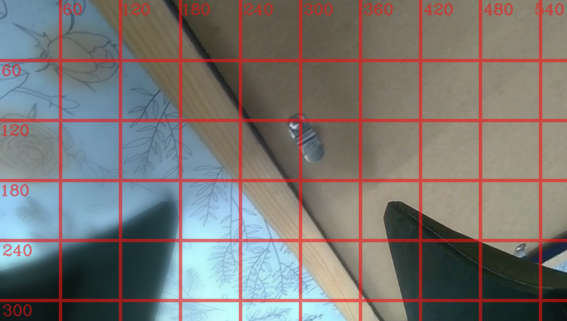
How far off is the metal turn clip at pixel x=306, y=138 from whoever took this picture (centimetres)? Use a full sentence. The metal turn clip at pixel x=306, y=138 lies at roughly 14.3 centimeters from the camera.
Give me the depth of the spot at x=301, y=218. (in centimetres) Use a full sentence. The camera's distance to the spot at x=301, y=218 comes out to 15.7 centimeters.
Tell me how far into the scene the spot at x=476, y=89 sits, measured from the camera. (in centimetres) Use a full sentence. The spot at x=476, y=89 lies at roughly 15.6 centimeters from the camera.
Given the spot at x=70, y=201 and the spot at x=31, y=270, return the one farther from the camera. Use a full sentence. Comparing the spot at x=70, y=201 with the spot at x=31, y=270, the object at greater depth is the spot at x=70, y=201.
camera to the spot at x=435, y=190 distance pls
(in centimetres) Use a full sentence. The depth of the spot at x=435, y=190 is 18.5 centimeters.
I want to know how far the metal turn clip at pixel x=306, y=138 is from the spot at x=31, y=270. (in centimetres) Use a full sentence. The metal turn clip at pixel x=306, y=138 and the spot at x=31, y=270 sit about 9.6 centimeters from each other.
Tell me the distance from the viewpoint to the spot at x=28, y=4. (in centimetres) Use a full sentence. The camera's distance to the spot at x=28, y=4 comes out to 9.9 centimeters.
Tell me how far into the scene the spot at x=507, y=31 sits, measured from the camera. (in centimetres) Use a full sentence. The z-distance from the camera to the spot at x=507, y=31 is 14.5 centimeters.
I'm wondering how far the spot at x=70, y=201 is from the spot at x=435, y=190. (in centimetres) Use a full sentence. The segment joining the spot at x=435, y=190 and the spot at x=70, y=201 has a length of 16.3 centimeters.
